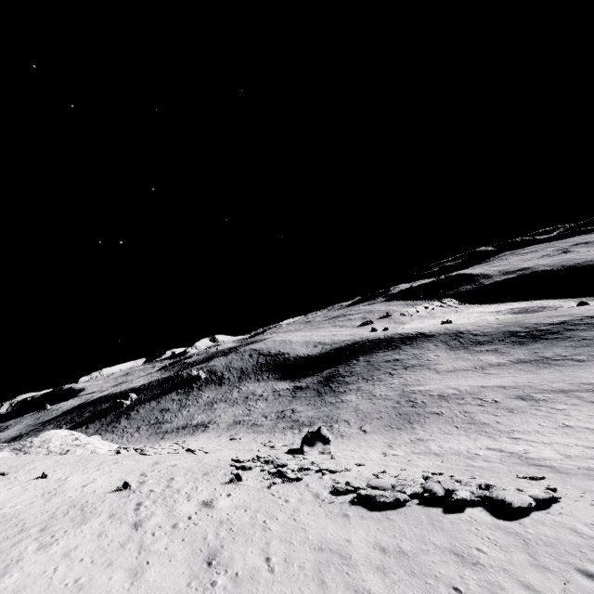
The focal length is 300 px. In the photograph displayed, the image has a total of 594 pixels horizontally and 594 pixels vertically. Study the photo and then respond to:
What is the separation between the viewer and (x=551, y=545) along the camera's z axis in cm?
999

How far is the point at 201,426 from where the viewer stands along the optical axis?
6188 cm

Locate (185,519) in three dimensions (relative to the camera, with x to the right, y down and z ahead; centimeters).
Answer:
(-526, 1045, 1396)

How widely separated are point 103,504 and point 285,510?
399 inches

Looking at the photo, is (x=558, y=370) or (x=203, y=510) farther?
(x=558, y=370)

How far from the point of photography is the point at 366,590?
8.98 m

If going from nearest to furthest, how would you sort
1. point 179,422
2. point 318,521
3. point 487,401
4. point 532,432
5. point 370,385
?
point 318,521 → point 532,432 → point 487,401 → point 370,385 → point 179,422

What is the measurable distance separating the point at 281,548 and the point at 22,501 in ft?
53.2

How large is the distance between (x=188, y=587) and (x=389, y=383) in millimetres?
44780

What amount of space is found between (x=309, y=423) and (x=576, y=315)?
195 ft

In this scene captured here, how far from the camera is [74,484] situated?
19.4 metres

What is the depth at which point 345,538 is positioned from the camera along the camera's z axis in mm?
11500

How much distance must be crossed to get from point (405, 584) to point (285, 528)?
5.22m

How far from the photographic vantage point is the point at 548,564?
30.4 feet

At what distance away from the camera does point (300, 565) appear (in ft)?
33.7

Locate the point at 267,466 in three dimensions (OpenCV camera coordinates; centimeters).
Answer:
(-212, 1228, 2153)

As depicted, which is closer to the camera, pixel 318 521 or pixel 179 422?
pixel 318 521

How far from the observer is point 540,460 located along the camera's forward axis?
18672 mm

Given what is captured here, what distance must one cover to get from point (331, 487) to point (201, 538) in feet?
23.9

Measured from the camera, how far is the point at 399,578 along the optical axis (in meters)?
9.33

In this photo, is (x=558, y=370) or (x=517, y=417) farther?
(x=558, y=370)

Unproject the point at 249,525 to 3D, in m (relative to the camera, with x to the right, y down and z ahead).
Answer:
(-2.09, 10.01, 12.99)

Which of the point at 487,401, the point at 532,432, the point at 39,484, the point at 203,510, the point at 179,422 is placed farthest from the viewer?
the point at 179,422
